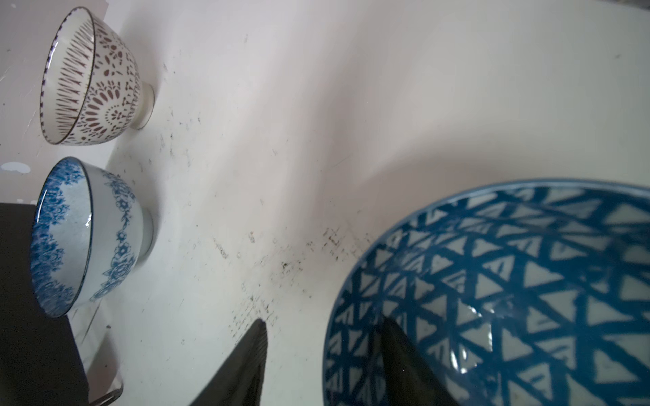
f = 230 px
What's the depth to the spot at (529,63)?
1: 4.8 centimeters
2: 10.4 centimeters
Answer:
2
Which has the lower depth value, the spot at (391,41) or the spot at (72,107)?
1: the spot at (72,107)
2: the spot at (391,41)
Answer:
2
Depth check: is the spot at (570,77) in front of the spot at (230,83) from the camera's point of view?
1: Yes
2: No
Answer:
1
Depth to the spot at (91,277), please.
1: 8.2 centimeters
2: 32.4 centimeters
3: 16.3 centimeters
Answer:
3
